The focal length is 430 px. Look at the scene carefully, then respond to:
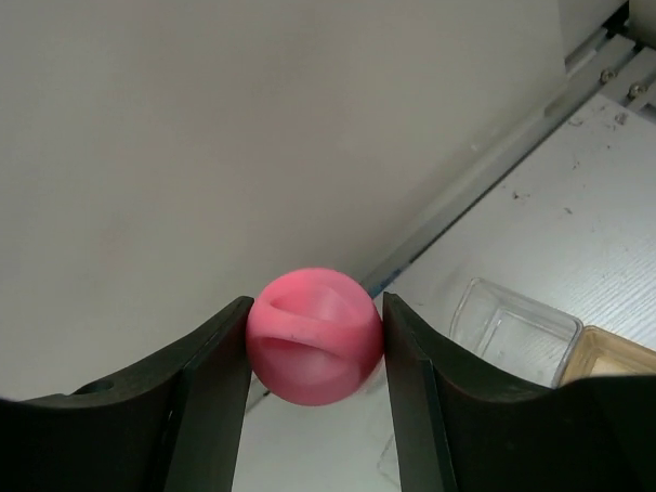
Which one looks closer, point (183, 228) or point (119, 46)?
point (119, 46)

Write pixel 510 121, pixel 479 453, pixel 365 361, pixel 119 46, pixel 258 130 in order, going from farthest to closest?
pixel 510 121
pixel 258 130
pixel 119 46
pixel 365 361
pixel 479 453

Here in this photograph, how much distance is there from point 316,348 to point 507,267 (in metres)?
0.30

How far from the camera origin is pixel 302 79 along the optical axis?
0.23 m

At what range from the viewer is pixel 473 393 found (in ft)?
0.21

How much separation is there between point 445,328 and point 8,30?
34.7 cm

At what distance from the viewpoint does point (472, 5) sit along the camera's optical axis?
0.26m

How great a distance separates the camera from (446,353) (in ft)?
0.30

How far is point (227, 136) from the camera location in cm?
23.3

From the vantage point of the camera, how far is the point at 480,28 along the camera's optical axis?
27.3cm

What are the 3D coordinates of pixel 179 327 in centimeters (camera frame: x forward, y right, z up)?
(33.0, -11.4, -6.3)

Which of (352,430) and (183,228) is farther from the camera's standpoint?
(352,430)

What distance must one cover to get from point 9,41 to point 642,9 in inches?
17.15

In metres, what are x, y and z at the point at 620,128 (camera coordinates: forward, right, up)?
(0.350, 0.245, 0.098)

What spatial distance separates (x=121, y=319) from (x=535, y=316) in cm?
30.8

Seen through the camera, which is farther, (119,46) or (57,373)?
(57,373)

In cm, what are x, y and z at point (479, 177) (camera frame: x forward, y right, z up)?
(40.5, 14.4, 6.5)

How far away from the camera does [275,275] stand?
348 mm

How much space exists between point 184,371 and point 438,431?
0.05m

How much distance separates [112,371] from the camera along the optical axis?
1.061ft

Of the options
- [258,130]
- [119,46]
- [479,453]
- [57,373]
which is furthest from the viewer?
[57,373]

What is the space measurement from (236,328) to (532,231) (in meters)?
0.32

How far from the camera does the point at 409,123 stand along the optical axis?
301 millimetres
